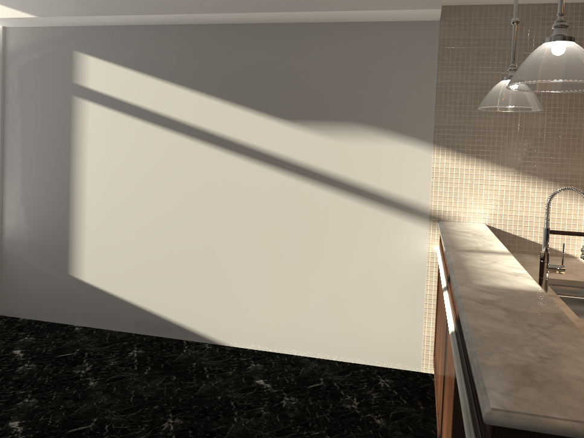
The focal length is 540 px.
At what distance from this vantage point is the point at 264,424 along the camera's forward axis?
3.14 m

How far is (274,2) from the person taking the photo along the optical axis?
3.57 m

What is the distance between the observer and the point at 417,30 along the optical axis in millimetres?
3661

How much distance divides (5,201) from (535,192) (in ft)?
13.9

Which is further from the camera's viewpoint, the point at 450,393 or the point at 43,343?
the point at 43,343

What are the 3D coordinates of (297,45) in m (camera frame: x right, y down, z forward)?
(0.04, -1.28, 3.87)

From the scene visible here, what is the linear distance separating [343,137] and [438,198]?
796mm

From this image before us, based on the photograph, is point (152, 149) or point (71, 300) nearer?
point (152, 149)

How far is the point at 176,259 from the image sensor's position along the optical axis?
4.31m

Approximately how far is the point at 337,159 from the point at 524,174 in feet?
4.20

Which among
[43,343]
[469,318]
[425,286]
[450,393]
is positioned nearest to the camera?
[469,318]

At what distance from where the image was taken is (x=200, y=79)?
408 cm

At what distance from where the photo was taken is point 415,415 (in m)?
3.32

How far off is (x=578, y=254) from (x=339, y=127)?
1822 mm

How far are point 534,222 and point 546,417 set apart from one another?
288 cm

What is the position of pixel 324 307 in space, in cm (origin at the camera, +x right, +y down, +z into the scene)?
(24, 65, 407)

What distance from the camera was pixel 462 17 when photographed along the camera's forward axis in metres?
3.58

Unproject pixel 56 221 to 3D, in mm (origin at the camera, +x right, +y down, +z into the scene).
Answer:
(-1986, 19, 4528)

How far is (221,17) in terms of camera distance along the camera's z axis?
3.80 metres

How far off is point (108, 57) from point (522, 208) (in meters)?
3.35

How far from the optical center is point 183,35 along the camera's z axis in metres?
4.07

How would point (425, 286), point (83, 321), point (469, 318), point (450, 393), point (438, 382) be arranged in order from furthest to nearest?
point (83, 321)
point (425, 286)
point (438, 382)
point (450, 393)
point (469, 318)

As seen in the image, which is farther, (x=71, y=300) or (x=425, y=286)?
(x=71, y=300)
